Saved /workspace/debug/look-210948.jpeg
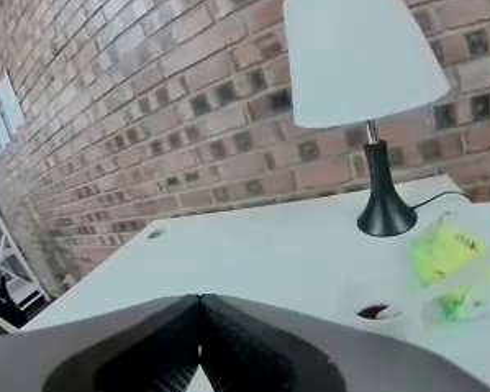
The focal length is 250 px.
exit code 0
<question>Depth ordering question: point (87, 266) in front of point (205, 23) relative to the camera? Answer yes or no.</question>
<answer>no</answer>
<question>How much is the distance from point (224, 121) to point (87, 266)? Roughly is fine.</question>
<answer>approximately 1153 mm</answer>
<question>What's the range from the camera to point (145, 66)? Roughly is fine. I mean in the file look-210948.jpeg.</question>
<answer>approximately 560 mm</answer>
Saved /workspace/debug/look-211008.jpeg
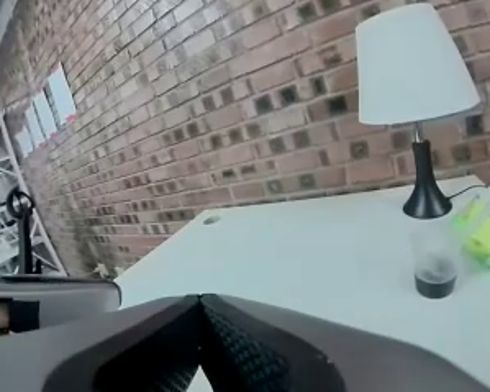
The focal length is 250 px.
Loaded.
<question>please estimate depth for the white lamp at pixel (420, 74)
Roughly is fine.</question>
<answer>approximately 304 mm</answer>
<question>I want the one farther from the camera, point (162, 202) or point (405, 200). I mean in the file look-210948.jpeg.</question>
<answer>point (162, 202)</answer>
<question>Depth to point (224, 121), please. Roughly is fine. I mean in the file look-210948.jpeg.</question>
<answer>approximately 565 mm</answer>
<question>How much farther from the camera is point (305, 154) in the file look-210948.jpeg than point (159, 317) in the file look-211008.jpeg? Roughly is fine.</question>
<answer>456 mm</answer>
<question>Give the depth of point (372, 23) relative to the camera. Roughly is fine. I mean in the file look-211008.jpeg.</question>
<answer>approximately 317 mm</answer>
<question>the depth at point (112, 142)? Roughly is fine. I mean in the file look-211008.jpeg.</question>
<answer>approximately 977 mm</answer>
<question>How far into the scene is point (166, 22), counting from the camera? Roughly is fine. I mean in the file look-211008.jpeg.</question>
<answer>approximately 660 mm</answer>
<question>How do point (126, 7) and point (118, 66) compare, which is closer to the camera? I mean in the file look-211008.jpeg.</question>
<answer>point (126, 7)</answer>
